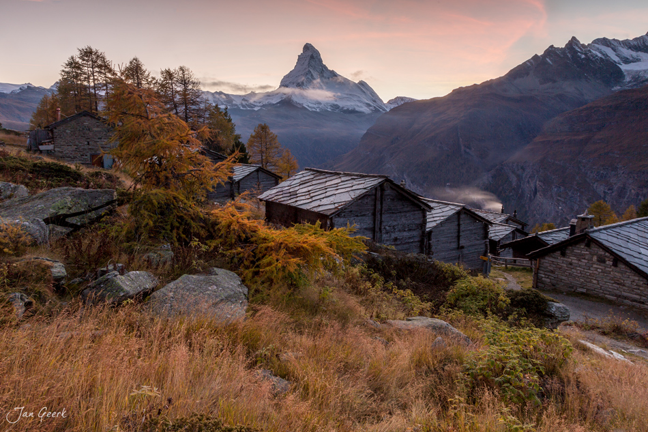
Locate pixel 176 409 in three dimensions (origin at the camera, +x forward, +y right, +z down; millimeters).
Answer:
(2869, -1312, 1721)

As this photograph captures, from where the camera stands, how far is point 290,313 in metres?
6.45

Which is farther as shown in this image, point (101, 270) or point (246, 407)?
point (101, 270)

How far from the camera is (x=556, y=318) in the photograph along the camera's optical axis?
11180 millimetres

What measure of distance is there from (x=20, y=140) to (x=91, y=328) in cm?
5123

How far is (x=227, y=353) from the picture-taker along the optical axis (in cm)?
402

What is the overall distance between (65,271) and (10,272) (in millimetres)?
662

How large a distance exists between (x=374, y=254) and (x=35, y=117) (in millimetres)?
74846

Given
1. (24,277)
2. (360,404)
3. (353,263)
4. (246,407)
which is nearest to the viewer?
(246,407)

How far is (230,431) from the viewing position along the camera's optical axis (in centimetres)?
263

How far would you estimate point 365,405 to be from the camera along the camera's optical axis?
393 centimetres

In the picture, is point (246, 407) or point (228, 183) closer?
point (246, 407)

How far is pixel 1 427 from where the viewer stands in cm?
236

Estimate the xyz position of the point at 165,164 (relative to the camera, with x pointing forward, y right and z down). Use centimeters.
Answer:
(802, -394, -127)

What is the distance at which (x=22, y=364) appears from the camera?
3039mm

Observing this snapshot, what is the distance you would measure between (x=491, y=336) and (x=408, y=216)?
43.1 feet

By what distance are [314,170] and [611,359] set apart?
17292mm

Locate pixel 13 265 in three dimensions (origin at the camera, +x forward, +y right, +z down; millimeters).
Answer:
(4734, -4555, 720)

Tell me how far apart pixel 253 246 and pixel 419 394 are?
4.63m

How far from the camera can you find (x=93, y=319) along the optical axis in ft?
13.5

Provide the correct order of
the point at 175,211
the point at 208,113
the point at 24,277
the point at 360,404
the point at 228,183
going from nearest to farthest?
the point at 360,404 → the point at 24,277 → the point at 175,211 → the point at 228,183 → the point at 208,113

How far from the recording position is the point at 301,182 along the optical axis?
20.5 metres

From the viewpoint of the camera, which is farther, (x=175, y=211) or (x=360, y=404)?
(x=175, y=211)
